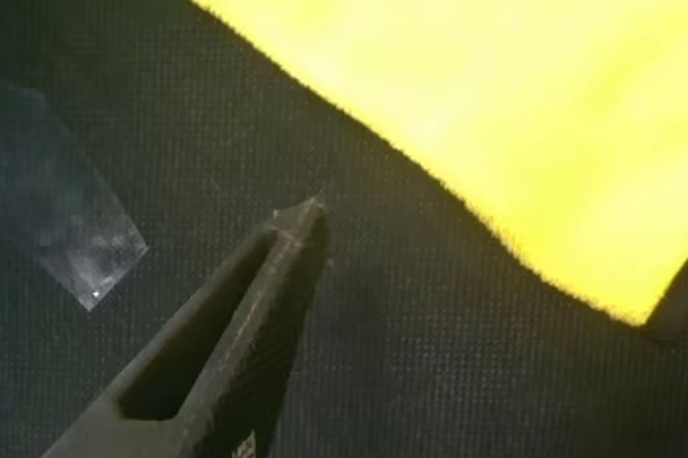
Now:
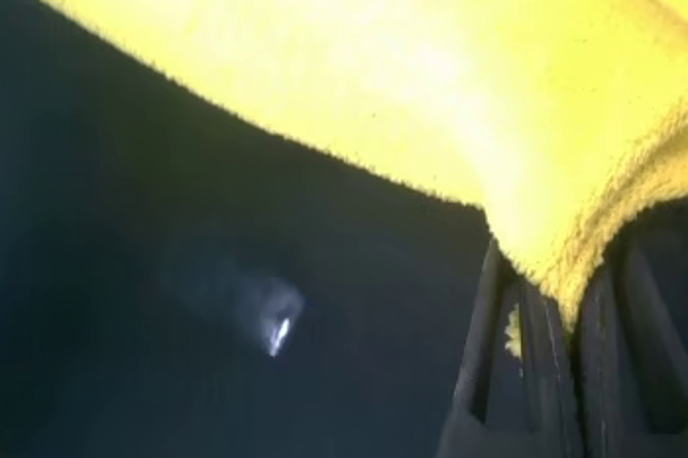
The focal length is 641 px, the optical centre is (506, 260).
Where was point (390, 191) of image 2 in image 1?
[319, 115]
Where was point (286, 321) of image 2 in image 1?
[116, 265]
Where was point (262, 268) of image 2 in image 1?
[98, 181]
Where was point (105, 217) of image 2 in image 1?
out of view
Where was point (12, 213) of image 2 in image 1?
out of view
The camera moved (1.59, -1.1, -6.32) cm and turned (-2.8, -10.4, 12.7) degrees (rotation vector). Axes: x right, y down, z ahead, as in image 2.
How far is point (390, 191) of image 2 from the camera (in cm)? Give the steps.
Same point in image 1: (319, 115)
Lens distortion: small
Without the rotation = (319, 115) rotated by (2.8, 10.4, -12.7) degrees = (408, 119)
Parallax in y = 119 - 191 = -72 px
Pixels from centre = 119 - 260 = -141 px
Depth = (focal length * move down - pixels from centre * move ahead) / parallax = (641 * (-1.1) - (-141) * (-6.32)) / (-72) = (-705.1 - 891.12) / (-72) = -1596.22 / (-72) = 22.2 cm
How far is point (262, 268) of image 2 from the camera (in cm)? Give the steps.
Same point in image 1: (98, 181)
Lens distortion: small
Without the rotation = (98, 181) rotated by (2.8, 10.4, -12.7) degrees = (234, 230)
Parallax in y = 230 - 268 = -38 px
Pixels from centre = 230 - 260 = -30 px
Depth = (focal length * move down - pixels from centre * move ahead) / parallax = (641 * (-1.1) - (-30) * (-6.32)) / (-38) = (-705.1 - 189.6) / (-38) = -894.7 / (-38) = 23.5 cm
